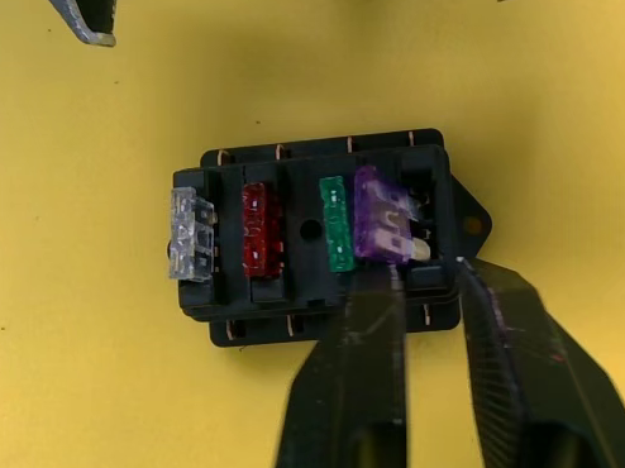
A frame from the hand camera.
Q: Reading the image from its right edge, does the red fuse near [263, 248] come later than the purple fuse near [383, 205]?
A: Yes.
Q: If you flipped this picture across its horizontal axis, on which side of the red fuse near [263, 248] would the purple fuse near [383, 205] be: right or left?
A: Right.
